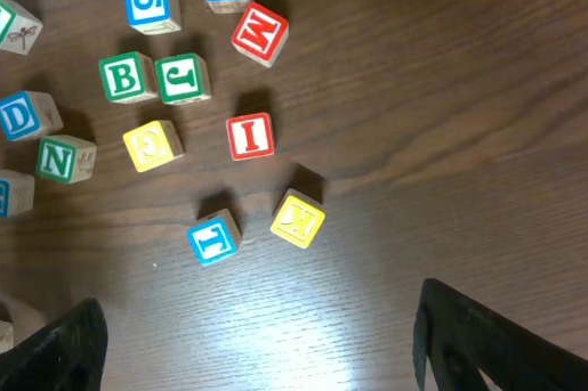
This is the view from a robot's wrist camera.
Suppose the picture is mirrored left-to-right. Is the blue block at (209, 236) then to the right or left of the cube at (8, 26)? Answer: Left.
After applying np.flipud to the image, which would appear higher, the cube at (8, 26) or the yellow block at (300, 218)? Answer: The yellow block.
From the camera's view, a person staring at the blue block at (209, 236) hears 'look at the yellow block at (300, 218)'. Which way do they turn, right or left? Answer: Right.
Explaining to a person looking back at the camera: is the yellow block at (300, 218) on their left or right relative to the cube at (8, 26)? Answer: Left.
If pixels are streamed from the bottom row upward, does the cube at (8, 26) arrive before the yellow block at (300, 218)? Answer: No.
